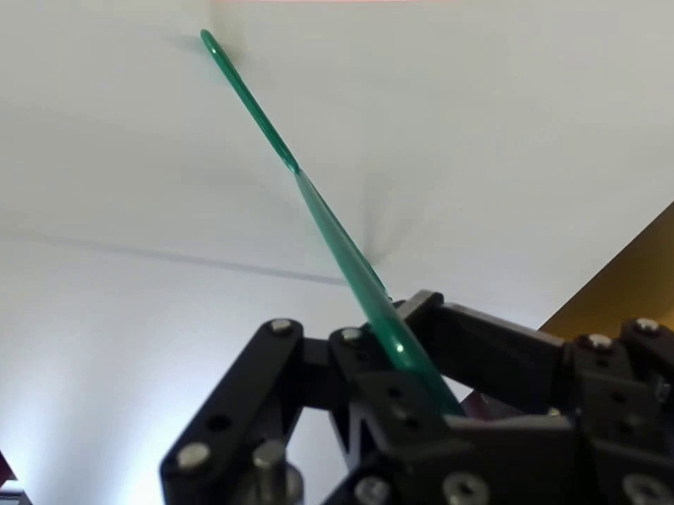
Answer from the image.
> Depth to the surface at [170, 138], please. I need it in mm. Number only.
391
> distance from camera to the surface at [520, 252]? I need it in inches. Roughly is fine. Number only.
21
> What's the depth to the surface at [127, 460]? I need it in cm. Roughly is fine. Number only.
93
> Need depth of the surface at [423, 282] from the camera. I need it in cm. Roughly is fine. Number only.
55
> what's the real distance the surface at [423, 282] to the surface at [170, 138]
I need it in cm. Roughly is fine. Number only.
31
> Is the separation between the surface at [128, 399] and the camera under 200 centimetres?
yes
